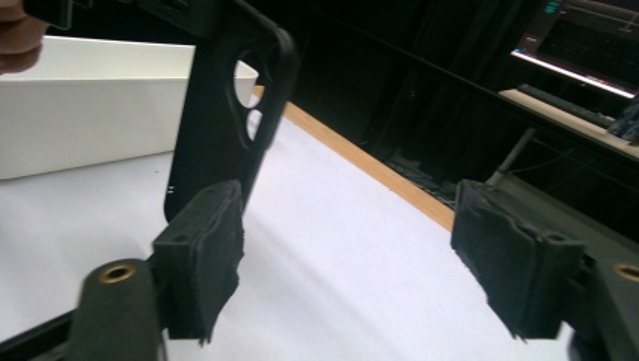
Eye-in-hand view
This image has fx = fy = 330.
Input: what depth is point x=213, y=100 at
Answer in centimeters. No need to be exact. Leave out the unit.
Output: 19
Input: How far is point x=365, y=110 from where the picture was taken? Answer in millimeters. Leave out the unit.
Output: 1635
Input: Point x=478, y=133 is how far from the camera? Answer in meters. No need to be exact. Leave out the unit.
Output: 1.93
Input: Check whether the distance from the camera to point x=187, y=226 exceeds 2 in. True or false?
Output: True
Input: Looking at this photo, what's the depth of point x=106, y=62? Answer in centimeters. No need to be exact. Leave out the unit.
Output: 40
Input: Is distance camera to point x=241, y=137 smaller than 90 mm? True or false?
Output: False
